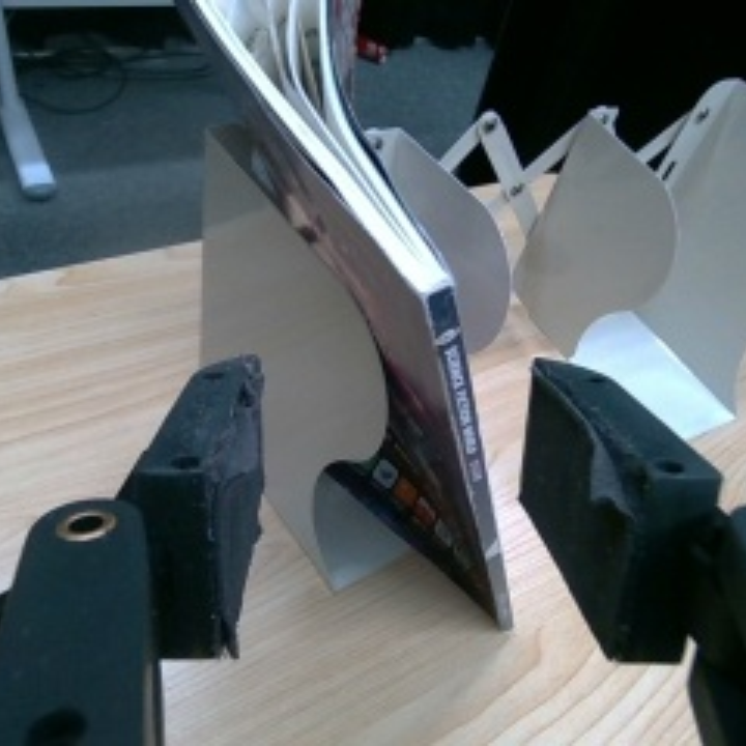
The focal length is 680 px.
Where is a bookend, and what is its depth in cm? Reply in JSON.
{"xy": [281, 315], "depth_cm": 26.3}
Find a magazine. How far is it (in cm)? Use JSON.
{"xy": [281, 41], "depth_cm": 18.3}
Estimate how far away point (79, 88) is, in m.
1.842
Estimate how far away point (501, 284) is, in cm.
29.8
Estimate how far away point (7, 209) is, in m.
1.464
